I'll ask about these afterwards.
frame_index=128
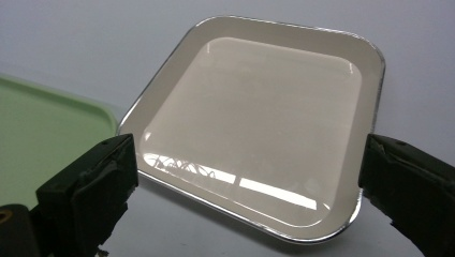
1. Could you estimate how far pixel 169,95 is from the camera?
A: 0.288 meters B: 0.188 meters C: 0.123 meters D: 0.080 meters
B
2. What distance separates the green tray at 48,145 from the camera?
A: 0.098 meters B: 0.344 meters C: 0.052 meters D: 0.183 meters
D
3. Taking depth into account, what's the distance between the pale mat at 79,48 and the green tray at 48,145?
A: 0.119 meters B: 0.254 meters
A
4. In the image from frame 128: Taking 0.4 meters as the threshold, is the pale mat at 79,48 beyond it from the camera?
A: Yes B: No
B
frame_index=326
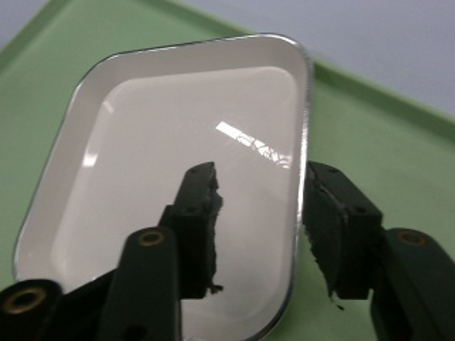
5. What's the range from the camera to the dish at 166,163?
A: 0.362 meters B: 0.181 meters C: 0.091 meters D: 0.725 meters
B
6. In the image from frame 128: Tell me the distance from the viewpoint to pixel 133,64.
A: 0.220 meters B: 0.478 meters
A
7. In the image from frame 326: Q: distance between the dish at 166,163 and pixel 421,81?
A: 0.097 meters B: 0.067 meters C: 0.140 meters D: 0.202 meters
C
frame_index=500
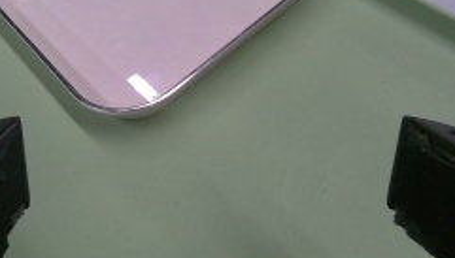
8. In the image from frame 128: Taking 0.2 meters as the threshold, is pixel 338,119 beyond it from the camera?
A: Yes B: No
B
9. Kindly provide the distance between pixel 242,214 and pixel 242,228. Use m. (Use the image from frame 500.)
0.006 meters
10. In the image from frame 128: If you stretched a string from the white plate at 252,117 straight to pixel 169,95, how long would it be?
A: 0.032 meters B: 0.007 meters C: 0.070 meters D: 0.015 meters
C
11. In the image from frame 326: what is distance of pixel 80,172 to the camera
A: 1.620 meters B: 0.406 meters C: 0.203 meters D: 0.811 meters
C
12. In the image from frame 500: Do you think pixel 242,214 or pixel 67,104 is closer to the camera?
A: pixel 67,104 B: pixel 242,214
B
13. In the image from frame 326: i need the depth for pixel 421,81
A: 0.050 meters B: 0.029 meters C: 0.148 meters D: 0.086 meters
C
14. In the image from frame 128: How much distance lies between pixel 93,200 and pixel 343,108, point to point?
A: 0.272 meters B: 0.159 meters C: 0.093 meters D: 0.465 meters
B
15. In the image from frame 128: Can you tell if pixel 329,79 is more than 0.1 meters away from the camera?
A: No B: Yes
B
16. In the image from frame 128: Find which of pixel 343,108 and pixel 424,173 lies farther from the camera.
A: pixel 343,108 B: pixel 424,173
A
